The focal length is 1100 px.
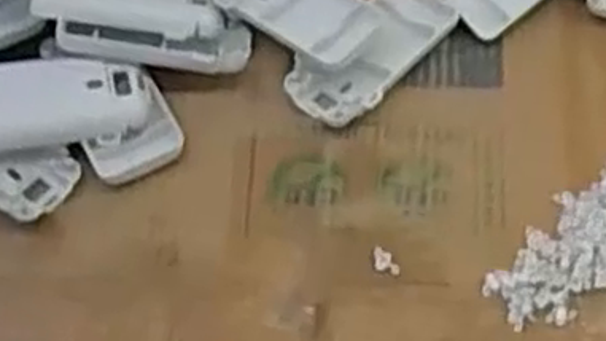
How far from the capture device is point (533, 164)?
534 millimetres

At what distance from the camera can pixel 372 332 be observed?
0.503m

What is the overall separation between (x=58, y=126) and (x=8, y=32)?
5.8 centimetres

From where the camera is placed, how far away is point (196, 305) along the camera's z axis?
519 mm

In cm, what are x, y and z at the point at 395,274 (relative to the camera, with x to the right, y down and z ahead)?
(4.3, 4.9, 51.4)

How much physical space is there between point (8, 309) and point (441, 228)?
20.6cm

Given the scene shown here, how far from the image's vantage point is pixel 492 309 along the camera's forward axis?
1.637 feet

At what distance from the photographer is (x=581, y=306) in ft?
1.627

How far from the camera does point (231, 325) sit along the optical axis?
51.2 cm

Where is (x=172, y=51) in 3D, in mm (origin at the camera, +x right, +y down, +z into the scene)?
(-64, -59, 550)

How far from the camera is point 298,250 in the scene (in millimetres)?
526

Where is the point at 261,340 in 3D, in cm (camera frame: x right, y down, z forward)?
(-1.9, 7.8, 50.7)

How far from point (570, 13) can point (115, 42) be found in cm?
23.5

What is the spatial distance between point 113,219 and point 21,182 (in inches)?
1.91

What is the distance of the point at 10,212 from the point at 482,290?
0.226 metres

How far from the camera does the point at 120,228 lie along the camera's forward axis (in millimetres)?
542

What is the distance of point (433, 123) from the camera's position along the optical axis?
552 mm
